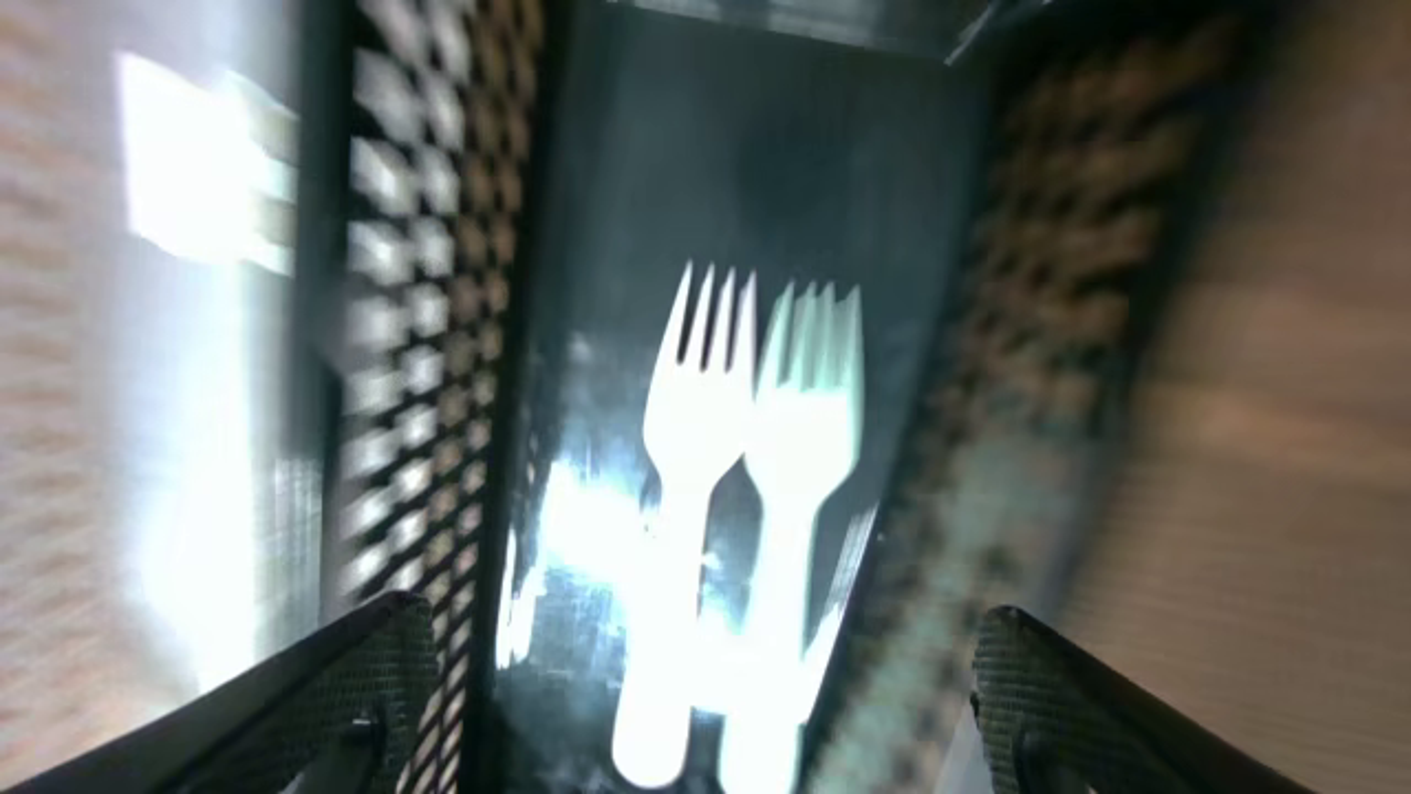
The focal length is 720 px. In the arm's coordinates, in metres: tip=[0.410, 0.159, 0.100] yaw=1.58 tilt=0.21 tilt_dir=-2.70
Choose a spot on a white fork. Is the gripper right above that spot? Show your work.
White fork: at (697, 398)
Spot straight below the gripper: (735, 428)
Gap right in the image ≈ -0.010 m
Gap up in the image ≈ 0.009 m
Image right, in the arm's axes = (cos(yaw), sin(yaw)) = (cos(1.58), sin(1.58)) = (-0.009, 1.000)
Image up, in the arm's axes = (-sin(yaw), cos(yaw)) = (-1.000, -0.009)
Move = gap right · image right + gap up · image up = -0.010 · (-0.009, 1.000) + 0.009 · (-1.000, -0.009) = (-0.009, -0.010) m
New position = tip + move = (0.410, 0.159) + (-0.009, -0.010) = (0.401, 0.149) m
Length of the move = √((-0.009)² + (-0.010)²) = 0.013 m
Lined up (within 0.02 m)? 0.013 < 0.02, so yes
